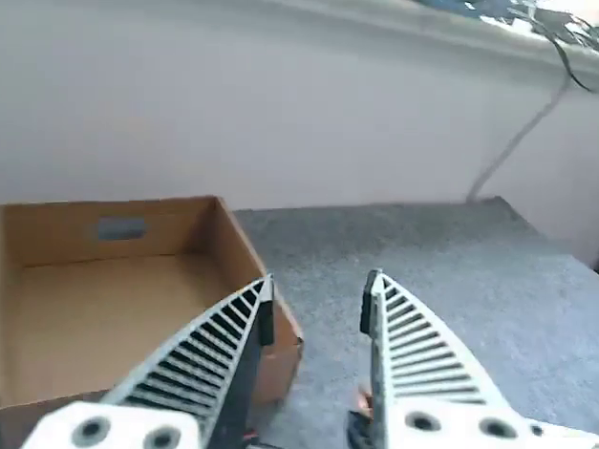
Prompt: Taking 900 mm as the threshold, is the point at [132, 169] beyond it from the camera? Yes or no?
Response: no

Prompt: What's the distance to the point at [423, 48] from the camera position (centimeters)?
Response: 46.9 cm

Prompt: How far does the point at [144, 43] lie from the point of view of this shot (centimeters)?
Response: 36.5 cm

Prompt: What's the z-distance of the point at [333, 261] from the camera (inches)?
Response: 17.4 in

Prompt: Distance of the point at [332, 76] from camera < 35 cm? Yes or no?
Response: no

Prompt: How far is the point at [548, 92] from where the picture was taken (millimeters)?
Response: 576 mm

